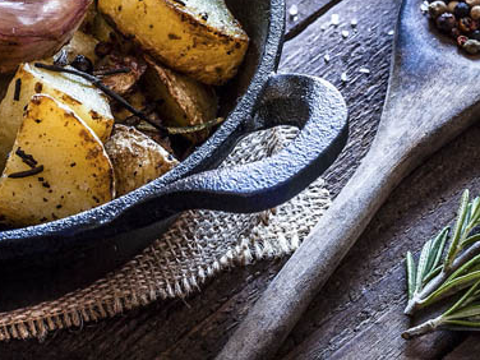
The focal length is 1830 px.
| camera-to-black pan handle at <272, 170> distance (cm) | 35.9 |
